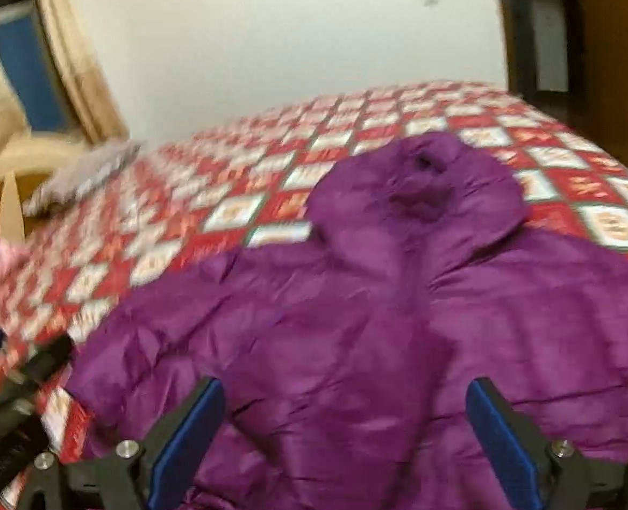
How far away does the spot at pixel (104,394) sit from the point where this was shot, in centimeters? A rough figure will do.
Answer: 21 centimeters
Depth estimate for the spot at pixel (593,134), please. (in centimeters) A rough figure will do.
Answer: 155 centimeters
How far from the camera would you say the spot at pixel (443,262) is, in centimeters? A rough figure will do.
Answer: 26 centimeters
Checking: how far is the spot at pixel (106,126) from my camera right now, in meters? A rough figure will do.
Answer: 1.52 meters
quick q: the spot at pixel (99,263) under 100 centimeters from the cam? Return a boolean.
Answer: True
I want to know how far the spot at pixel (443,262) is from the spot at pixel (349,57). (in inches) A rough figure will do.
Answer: 68 inches
